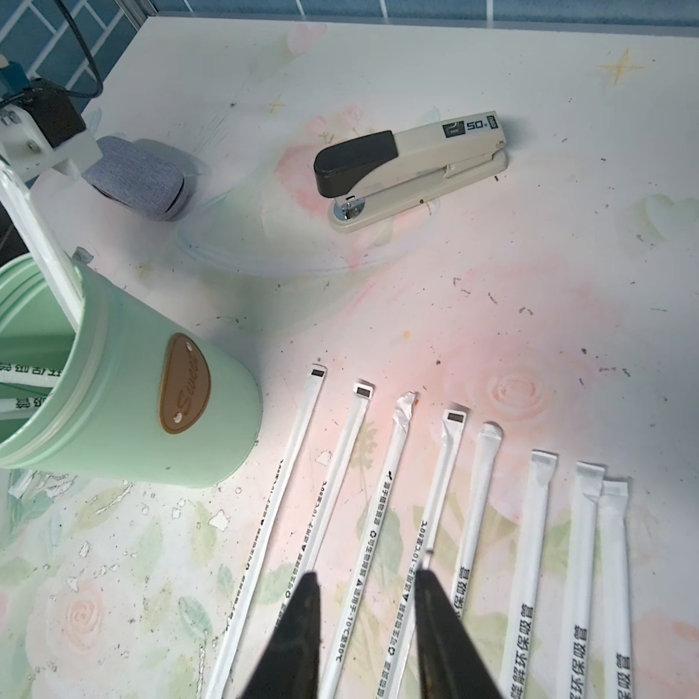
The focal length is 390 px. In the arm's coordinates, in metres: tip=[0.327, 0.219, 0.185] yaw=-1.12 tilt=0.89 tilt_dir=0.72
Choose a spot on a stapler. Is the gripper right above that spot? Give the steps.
Stapler: pixel (384, 170)
Spot straight below the gripper: (442, 555)
Offset right in the image ≈ -0.020 m
Offset up in the image ≈ 0.255 m
Image right, in the arm's axes = (cos(yaw), sin(yaw)) = (cos(-1.12), sin(-1.12)) = (0.436, -0.900)
Image up, in the arm's axes = (-sin(yaw), cos(yaw)) = (0.900, 0.436)
Move = offset right × image right + offset up × image up = -0.020 × (0.436, -0.900) + 0.255 × (0.900, 0.436) = (0.221, 0.129) m
New position = tip + move = (0.327, 0.219) + (0.221, 0.129) = (0.548, 0.348) m
Length of the move = √(0.221² + 0.129²) = 0.256 m
Lined up (within 0.02 m)? 0.256 ≥ 0.02, so no
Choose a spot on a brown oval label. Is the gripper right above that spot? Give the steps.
Brown oval label: pixel (186, 384)
Spot straight below the gripper: (442, 555)
Offset right in the image ≈ -0.136 m
Offset up in the image ≈ 0.088 m
Image right, in the arm's axes = (cos(yaw), sin(yaw)) = (cos(-1.12), sin(-1.12)) = (0.436, -0.900)
Image up, in the arm's axes = (-sin(yaw), cos(yaw)) = (0.900, 0.436)
Move = offset right × image right + offset up × image up = -0.136 × (0.436, -0.900) + 0.088 × (0.900, 0.436) = (0.020, 0.161) m
New position = tip + move = (0.327, 0.219) + (0.020, 0.161) = (0.347, 0.380) m
Length of the move = √(0.020² + 0.161²) = 0.162 m
Lined up (within 0.02 m)? 0.162 ≥ 0.02, so no
